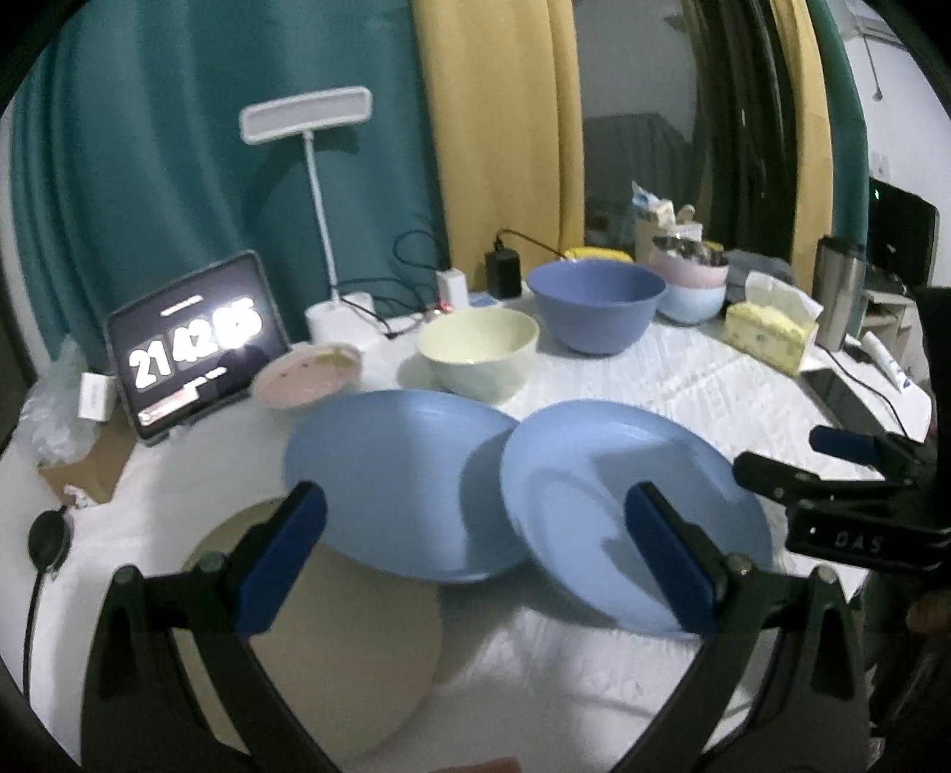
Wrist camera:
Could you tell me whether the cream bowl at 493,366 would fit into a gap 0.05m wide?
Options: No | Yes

No

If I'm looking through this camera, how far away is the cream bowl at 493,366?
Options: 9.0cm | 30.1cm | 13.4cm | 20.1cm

30.1cm

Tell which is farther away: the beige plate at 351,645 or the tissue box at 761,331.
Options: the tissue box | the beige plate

the tissue box

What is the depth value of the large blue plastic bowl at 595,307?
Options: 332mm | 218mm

332mm

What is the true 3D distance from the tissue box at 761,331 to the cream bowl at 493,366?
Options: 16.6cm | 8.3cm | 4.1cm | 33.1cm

33.1cm

